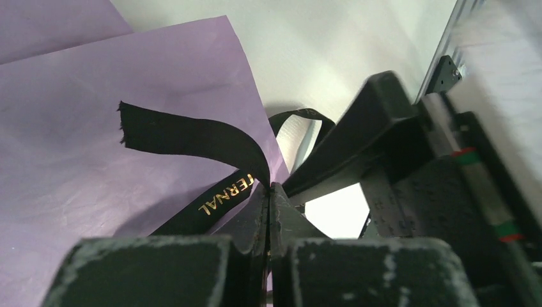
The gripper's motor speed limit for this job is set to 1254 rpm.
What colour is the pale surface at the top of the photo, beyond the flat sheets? Off-white
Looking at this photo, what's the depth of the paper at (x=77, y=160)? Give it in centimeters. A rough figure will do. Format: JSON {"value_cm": 17}
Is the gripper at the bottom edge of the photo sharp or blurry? Blurry
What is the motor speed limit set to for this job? The motor speed limit is set to 1254 rpm.
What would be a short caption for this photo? Gripper holding a black strap
